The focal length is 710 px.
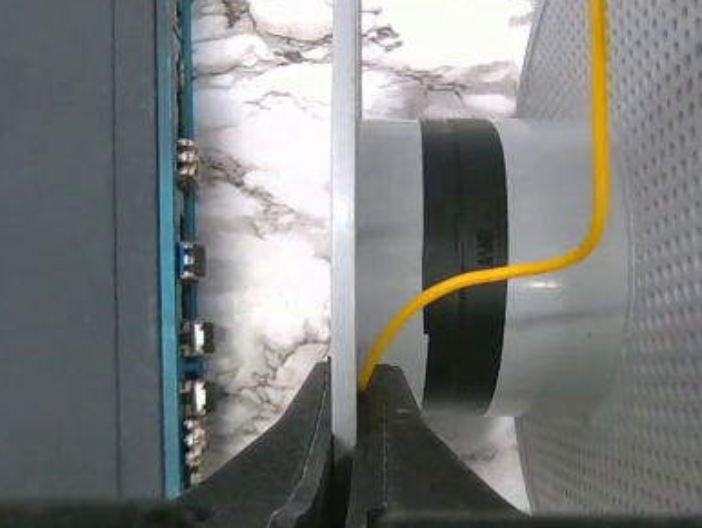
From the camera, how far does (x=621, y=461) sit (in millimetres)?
149

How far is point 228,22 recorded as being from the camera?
0.320 meters

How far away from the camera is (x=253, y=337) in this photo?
0.983 ft

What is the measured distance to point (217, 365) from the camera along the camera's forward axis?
0.298 metres

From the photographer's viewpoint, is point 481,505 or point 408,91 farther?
point 408,91

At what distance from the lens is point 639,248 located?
146mm

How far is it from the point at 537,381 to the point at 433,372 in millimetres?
24

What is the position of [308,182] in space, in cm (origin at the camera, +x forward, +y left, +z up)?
(30.8, 1.8, 3.4)

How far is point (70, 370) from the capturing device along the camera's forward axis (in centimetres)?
25.8

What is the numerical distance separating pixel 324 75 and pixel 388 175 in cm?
16.8

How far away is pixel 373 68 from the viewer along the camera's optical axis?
314 mm

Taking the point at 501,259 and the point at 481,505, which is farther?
the point at 501,259

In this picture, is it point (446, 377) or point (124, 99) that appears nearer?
point (446, 377)

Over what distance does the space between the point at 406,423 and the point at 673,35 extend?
8.8cm

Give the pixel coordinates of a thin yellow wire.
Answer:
(601,68)

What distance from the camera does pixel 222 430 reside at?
29.5 cm

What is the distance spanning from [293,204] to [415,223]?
0.157 metres

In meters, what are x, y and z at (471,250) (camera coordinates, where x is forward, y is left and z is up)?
(0.154, -0.026, 0.003)
